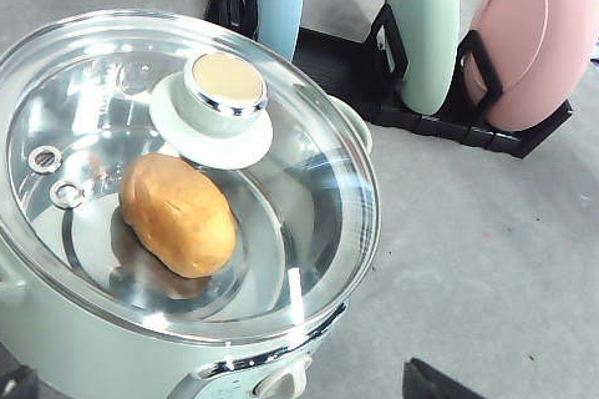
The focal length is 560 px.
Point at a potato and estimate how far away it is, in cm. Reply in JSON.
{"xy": [178, 213], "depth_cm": 35.9}
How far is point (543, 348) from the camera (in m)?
0.54
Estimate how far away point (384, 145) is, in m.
0.63
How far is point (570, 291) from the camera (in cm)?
59.5
